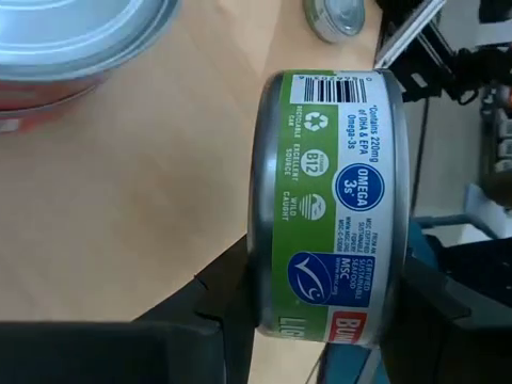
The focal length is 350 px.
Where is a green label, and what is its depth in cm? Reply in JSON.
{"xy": [328, 203], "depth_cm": 7.7}
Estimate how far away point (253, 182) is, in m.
0.082
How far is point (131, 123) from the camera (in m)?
0.285
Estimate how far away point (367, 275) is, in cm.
7.8
